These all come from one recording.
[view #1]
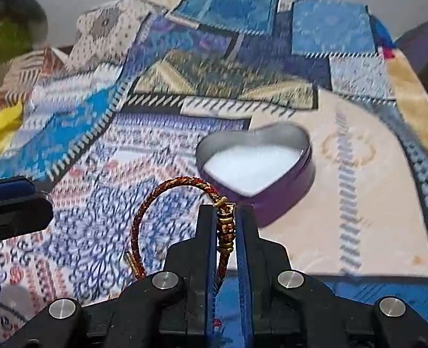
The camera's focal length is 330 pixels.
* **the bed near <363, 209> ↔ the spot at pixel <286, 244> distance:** 7 cm.
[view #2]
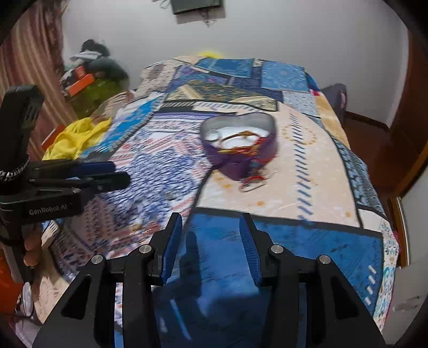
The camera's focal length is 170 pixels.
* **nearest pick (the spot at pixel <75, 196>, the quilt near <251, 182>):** The spot at pixel <75, 196>.
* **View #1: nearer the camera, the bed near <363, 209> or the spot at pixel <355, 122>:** The bed near <363, 209>.
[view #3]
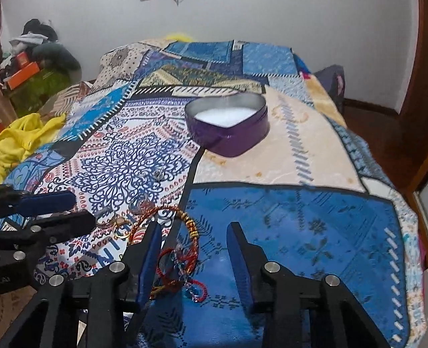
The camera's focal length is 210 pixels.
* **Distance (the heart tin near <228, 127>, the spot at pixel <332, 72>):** 138 cm.
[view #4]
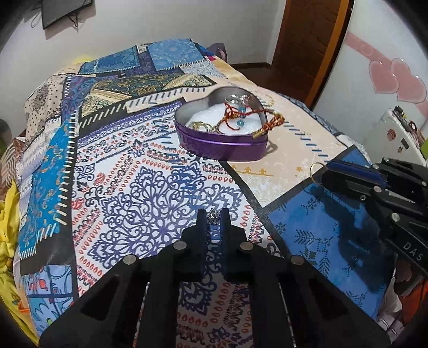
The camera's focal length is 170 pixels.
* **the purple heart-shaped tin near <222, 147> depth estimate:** 15 cm.
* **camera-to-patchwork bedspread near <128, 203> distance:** 14 cm.
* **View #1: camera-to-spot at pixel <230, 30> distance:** 73 cm.
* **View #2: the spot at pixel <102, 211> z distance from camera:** 16 cm.
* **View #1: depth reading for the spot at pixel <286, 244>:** 23 cm.
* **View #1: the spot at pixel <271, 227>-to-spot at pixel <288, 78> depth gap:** 18 cm.
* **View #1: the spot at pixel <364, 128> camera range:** 32 cm.
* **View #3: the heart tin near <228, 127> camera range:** 19 cm.
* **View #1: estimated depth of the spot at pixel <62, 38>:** 162 cm.
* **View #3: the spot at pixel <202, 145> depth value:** 23 cm.
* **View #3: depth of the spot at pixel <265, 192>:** 16 cm.
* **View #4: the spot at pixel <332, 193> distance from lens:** 13 cm.
